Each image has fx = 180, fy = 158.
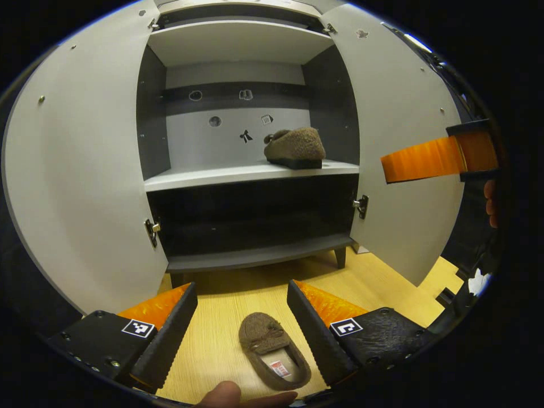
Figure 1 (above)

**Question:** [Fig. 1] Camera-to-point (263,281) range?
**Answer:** About 428 mm.

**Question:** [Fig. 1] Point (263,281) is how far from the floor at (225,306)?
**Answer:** About 124 mm.

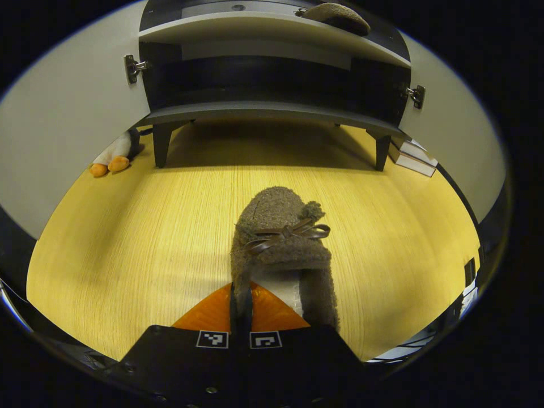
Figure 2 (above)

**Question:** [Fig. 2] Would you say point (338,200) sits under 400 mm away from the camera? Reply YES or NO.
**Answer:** YES.

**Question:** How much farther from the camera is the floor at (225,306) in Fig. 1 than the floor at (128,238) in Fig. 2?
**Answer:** 157 mm.

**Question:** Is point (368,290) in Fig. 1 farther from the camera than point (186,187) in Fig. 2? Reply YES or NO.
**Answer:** YES.

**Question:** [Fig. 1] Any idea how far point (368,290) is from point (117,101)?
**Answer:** About 676 mm.

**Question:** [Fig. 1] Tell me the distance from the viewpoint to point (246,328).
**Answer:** About 251 mm.

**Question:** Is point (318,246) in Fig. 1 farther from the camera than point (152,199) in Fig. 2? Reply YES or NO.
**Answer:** YES.

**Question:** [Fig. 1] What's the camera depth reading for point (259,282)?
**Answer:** About 426 mm.

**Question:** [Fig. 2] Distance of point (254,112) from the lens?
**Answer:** About 211 mm.

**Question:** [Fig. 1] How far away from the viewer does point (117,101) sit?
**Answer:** About 152 mm.

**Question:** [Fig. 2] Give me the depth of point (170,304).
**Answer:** About 139 mm.

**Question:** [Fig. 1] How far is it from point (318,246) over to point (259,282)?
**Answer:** About 184 mm.

